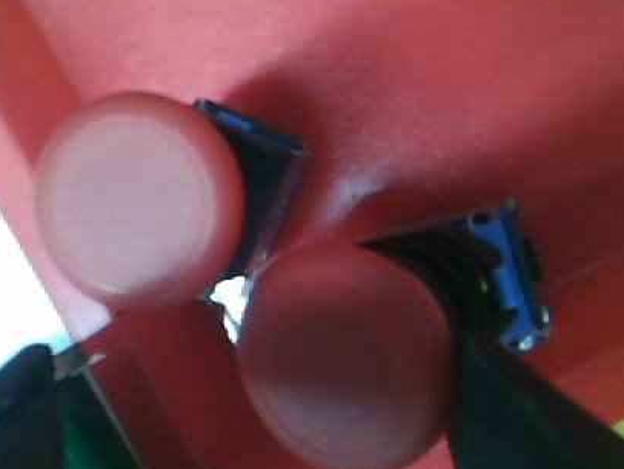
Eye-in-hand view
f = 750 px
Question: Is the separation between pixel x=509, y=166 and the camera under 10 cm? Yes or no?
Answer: No.

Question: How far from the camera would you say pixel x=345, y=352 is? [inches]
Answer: 4.6 in.

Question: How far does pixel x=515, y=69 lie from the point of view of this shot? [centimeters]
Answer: 18.7 cm.

